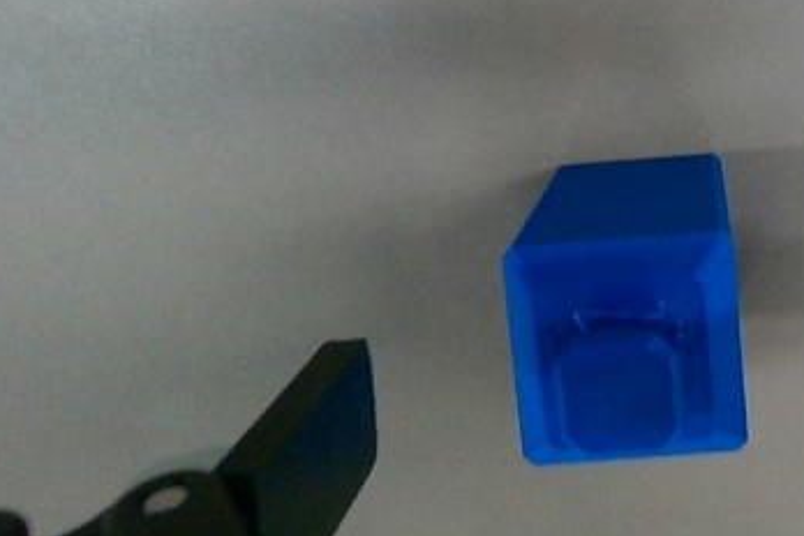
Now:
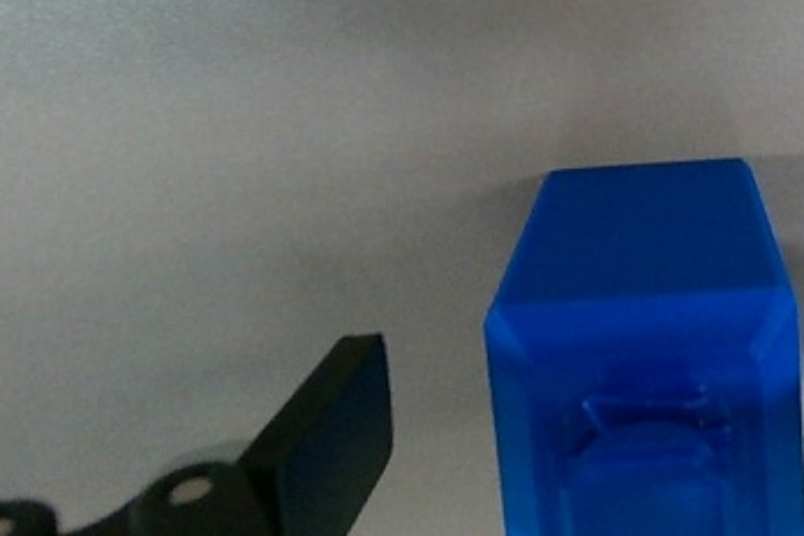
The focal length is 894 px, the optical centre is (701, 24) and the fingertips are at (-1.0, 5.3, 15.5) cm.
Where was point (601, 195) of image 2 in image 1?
[596, 180]
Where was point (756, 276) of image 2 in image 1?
[703, 224]
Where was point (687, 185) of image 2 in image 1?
[665, 171]
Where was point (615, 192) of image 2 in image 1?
[608, 179]
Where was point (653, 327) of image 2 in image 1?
[625, 260]
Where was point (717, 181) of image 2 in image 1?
[689, 168]
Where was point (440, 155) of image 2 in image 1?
[470, 155]
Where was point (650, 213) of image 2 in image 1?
[633, 191]
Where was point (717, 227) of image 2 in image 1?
[679, 195]
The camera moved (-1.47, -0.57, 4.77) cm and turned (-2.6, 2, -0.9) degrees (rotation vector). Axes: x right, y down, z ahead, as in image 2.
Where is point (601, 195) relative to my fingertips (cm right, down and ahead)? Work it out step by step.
Match in image 1: (596, 180)
Lens distortion: small
With the camera's turn undone = (596, 180) rotated by (2.6, -2, 0.9) degrees = (563, 137)
Shift in y = 137 - 195 = -58 px
Pixels from centre = 137 - 24 = 113 px
Depth = (focal length * move down - pixels from centre * move ahead) / shift = (894 * (-0.57) - 113 * 4.77) / (-58) = (-509.58 - 539.01) / (-58) = -1048.59 / (-58) = 18.1 cm
Right of the camera = (x - centre x) * depth / focal length = (601 - 701) * 18.1 / 894 = -2.0 cm
Down from the camera = (y - centre y) * depth / focal length = (195 - 24) * 18.1 / 894 = 3.5 cm
From the fingertips = (right, down, depth) - fingertips = (-2.0, 3.5, 18.1) - (-1.0, 5.3, 15.5) = (-1.0, -1.8, 2.6) cm
If I closed now, would that point be between the fingertips? no
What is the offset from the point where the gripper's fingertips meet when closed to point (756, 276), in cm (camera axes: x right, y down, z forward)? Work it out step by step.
Match in image 1: (703, 224)
Lens distortion: small
With the camera's turn undone = (703, 224) rotated by (2.6, -2, 0.9) degrees = (669, 182)
Shift in y = 182 - 276 = -94 px
Pixels from centre = 182 - 24 = 158 px
Depth = (focal length * move down - pixels from centre * move ahead) / shift = (894 * (-0.57) - 158 * 4.77) / (-94) = (-509.58 - 753.66) / (-94) = -1263.24 / (-94) = 13.4 cm
Right of the camera = (x - centre x) * depth / focal length = (756 - 701) * 13.4 / 894 = 0.8 cm
Down from the camera = (y - centre y) * depth / focal length = (276 - 24) * 13.4 / 894 = 3.8 cm
From the fingertips = (right, down, depth) - fingertips = (0.8, 3.8, 13.4) - (-1.0, 5.3, 15.5) = (1.8, -1.5, -2.1) cm
If I closed now, would that point be between the fingertips? maybe
